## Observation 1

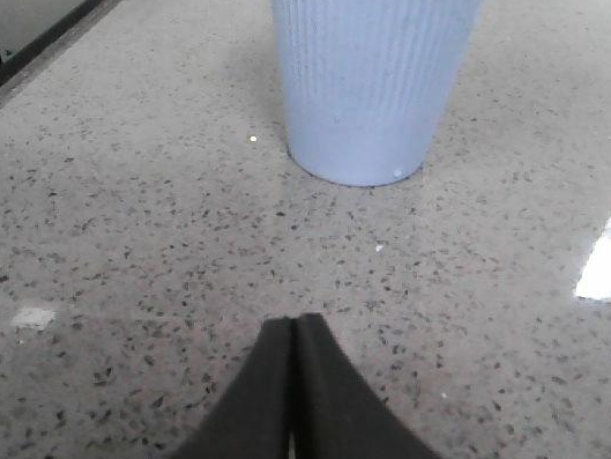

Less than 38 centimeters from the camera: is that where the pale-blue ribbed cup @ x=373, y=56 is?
Yes

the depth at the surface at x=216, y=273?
18.0 centimeters

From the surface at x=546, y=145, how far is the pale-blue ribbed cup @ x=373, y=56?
11.5 centimeters

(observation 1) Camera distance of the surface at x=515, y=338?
16.7 centimeters

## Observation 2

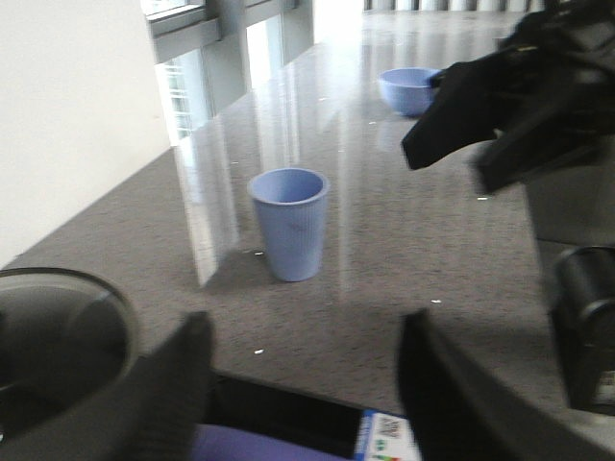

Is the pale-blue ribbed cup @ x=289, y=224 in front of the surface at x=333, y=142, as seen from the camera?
Yes

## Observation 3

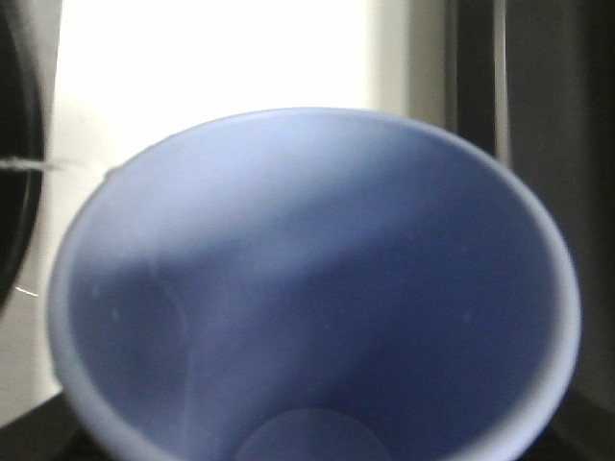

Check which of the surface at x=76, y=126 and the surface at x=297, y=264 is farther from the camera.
The surface at x=76, y=126

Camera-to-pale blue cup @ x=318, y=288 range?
13.6 centimeters

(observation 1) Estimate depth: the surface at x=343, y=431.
6.9 centimeters

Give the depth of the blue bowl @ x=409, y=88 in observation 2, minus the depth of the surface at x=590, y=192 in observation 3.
62.5 centimeters

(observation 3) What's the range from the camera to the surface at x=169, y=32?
37.9 centimeters

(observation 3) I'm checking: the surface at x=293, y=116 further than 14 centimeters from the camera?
No

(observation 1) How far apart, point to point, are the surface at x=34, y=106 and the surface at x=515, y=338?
22.1 centimeters

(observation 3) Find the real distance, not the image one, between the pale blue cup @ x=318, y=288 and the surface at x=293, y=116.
5.1 centimeters

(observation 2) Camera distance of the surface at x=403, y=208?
65.7 centimeters

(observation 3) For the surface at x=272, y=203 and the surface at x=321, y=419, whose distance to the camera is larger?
The surface at x=321, y=419

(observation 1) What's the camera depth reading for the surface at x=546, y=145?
25.0 centimeters

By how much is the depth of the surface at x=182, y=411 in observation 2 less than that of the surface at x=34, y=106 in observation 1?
16.1 centimeters

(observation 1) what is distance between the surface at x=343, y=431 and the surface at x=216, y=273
11.6 centimeters

